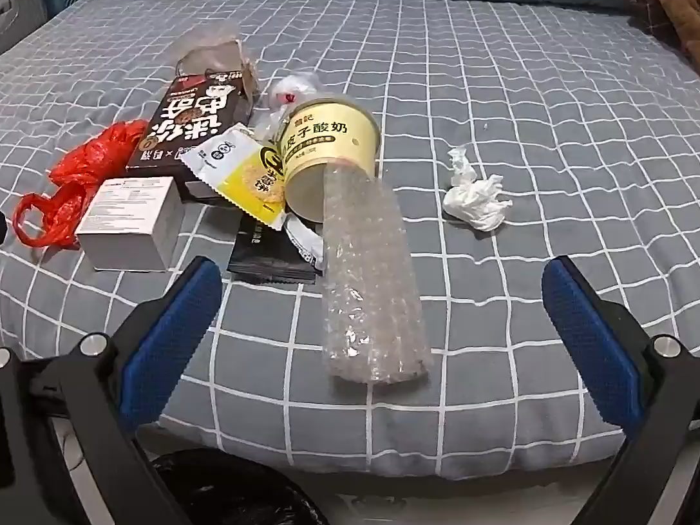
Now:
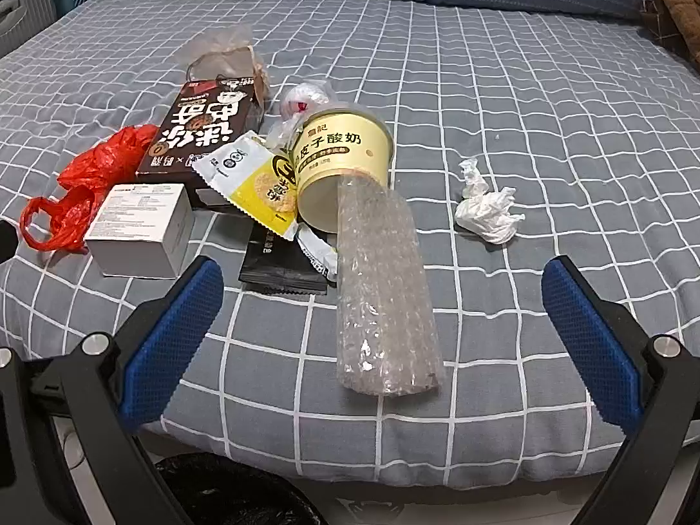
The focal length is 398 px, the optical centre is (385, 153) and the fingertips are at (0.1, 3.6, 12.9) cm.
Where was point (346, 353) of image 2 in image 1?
[331, 339]
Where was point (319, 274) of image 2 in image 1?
[307, 263]
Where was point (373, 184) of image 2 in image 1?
[359, 172]
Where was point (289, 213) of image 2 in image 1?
[277, 203]
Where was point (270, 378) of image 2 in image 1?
[259, 368]
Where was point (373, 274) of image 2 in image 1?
[358, 261]
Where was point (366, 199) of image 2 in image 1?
[351, 187]
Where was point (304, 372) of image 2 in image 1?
[293, 360]
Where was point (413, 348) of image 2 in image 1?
[398, 334]
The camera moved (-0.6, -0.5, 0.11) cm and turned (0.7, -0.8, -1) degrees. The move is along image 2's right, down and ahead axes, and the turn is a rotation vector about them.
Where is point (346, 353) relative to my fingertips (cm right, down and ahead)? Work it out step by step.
Same point in image 1: (331, 339)
Lens distortion: too large to triangulate
Depth by eye ≈ 18.8 cm
Right of the camera ≈ -2.0 cm
Down from the camera ≈ 10.4 cm
Offset = (right, down, depth) − fingertips = (-2.0, 10.4, 18.8) − (0.1, 3.6, 12.9) = (-2.1, 6.8, 5.9) cm
Between the fingers? no
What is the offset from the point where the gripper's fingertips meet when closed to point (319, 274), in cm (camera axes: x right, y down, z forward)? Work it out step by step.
Same point in image 1: (307, 263)
Lens distortion: small
Without the rotation = (307, 263) rotated by (-0.7, 0.8, 1) degrees = (311, 267)
Parallax in x = 311 − 319 = -8 px, too small to triangulate
Depth by eye ≈ 26.0 cm
Right of the camera ≈ -4.5 cm
Down from the camera ≈ 8.3 cm
Offset = (right, down, depth) − fingertips = (-4.5, 8.3, 26.0) − (0.1, 3.6, 12.9) = (-4.6, 4.7, 13.1) cm
Between the fingers? no
